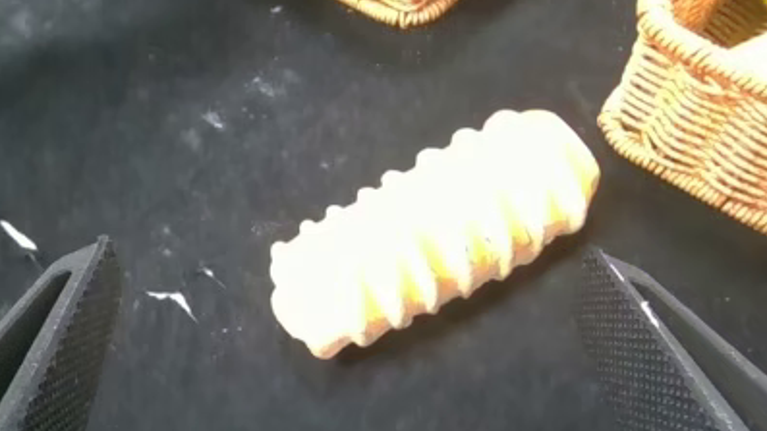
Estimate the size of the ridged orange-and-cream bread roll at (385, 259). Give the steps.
True size ≈ 14.5 cm
Edge pixels: (280, 323), (582, 143)
Size in pixels = √((582 - 280)² + (323 - 143)²) = 352 px
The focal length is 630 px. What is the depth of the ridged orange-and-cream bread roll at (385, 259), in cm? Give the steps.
Depth = focal length × true size / size in pixels = 630 × 14.5 / 352 = 26.0 cm
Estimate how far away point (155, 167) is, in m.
0.335
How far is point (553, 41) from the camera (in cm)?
32.1
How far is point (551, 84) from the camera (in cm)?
31.0
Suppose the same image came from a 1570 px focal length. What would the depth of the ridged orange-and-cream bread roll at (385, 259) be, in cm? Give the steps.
Depth = focal length × true size / size in pixels = 1570 × 14.5 / 352 = 64.7 cm
